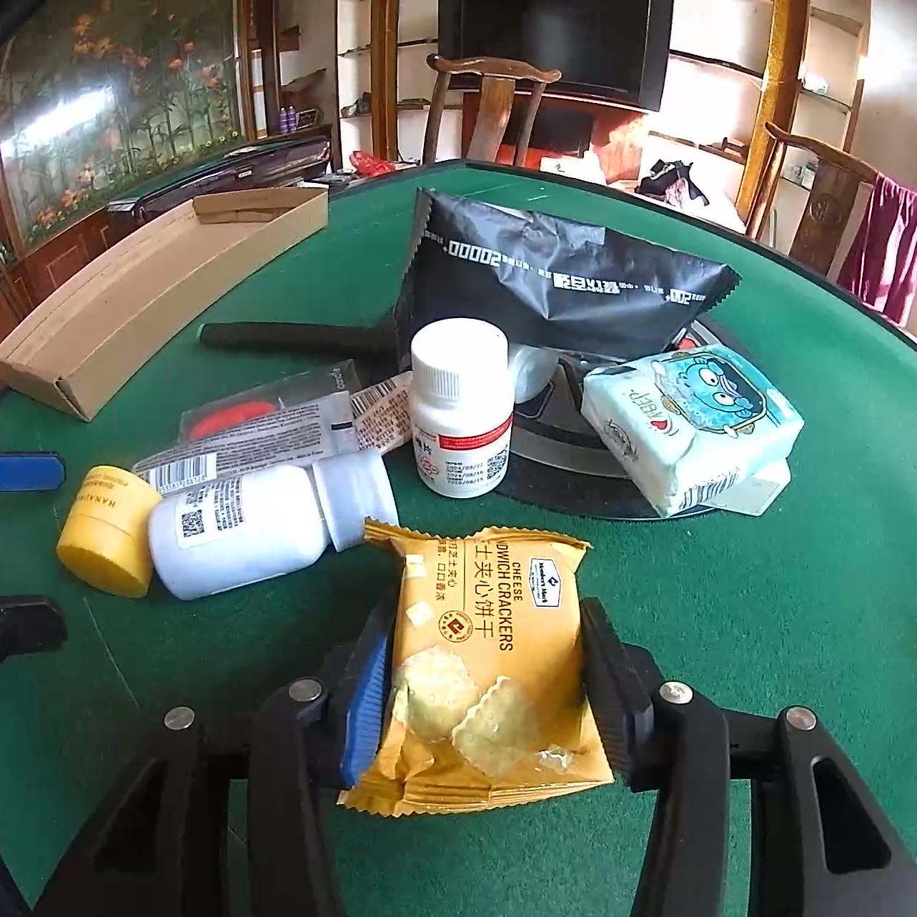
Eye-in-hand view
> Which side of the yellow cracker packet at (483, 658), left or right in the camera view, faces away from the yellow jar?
right
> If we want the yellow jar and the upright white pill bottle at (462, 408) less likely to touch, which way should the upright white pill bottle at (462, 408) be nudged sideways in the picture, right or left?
right
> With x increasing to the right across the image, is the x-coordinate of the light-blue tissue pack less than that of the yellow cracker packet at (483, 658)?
no
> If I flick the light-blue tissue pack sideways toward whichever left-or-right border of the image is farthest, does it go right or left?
left
